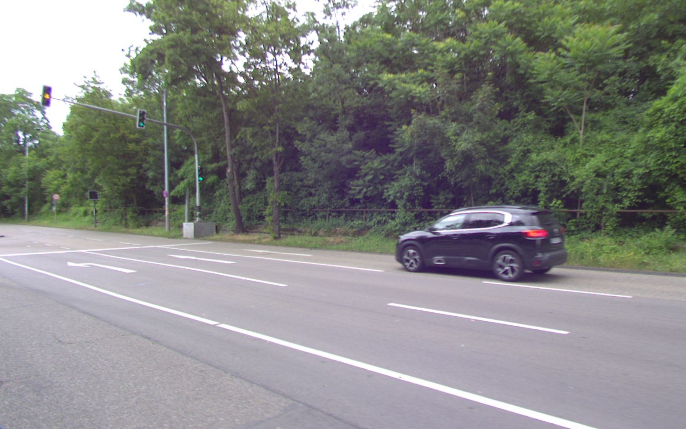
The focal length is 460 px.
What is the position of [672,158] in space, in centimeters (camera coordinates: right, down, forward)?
(868, -144, 1163)

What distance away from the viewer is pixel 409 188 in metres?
18.6

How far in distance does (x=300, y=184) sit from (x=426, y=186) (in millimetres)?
7577

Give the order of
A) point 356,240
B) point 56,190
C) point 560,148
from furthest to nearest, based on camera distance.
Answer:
point 56,190, point 356,240, point 560,148

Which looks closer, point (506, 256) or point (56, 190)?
point (506, 256)

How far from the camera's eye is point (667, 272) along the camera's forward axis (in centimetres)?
1021

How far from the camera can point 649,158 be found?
1216cm

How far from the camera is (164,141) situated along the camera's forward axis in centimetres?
3535

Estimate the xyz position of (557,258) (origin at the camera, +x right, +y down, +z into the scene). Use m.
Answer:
(4.42, 0.88, 9.24)

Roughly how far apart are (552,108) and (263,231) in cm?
1618

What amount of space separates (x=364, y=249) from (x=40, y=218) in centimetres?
5783

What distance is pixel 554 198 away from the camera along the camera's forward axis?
14532 mm

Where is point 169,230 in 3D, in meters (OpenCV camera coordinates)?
(-11.75, 1.04, 32.29)

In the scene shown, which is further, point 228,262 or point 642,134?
point 228,262

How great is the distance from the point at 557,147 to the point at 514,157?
1457 millimetres

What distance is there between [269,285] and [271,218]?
1354cm

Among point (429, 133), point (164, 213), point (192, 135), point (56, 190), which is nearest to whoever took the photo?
point (429, 133)

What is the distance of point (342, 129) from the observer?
80.2 feet

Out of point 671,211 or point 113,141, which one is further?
point 113,141

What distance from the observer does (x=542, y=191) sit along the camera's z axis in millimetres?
15068

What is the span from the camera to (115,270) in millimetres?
13204

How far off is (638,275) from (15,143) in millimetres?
79130

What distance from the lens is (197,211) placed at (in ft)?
106
